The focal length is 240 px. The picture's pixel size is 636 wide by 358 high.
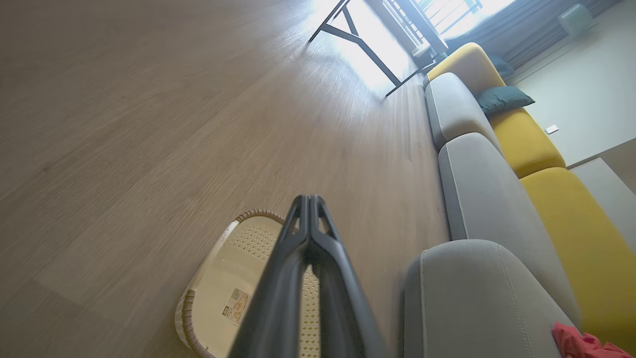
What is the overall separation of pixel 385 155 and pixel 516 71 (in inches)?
117.53

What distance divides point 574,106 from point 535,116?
30.2 centimetres

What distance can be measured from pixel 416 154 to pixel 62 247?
5.200 feet

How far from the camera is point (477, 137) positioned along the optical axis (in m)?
1.548

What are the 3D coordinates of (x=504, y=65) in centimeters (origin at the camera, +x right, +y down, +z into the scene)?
(218.5, -121.8, 273.9)

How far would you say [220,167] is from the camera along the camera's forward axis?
1.973 ft

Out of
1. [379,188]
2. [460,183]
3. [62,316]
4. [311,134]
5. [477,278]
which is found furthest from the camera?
[460,183]

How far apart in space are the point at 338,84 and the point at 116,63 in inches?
37.40

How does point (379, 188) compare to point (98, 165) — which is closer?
point (98, 165)

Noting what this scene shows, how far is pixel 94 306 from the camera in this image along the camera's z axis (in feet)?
1.126

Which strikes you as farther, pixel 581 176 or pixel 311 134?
pixel 581 176

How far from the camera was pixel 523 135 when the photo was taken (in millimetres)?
1900

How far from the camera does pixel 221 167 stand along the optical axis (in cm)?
60.1

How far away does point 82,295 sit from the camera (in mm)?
341

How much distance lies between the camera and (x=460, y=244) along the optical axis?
70.3 centimetres

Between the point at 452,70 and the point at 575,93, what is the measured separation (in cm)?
109.8

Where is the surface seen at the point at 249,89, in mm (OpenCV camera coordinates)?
(-221, -270, 808)

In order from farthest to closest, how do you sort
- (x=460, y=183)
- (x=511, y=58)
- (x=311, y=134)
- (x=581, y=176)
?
(x=511, y=58), (x=581, y=176), (x=460, y=183), (x=311, y=134)

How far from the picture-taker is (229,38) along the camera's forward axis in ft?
2.863

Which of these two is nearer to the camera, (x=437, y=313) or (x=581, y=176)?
(x=437, y=313)

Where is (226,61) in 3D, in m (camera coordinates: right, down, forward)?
(-0.297, -0.365, 0.805)

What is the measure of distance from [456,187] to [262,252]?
1.272 m

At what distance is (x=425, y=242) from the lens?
1.077 m
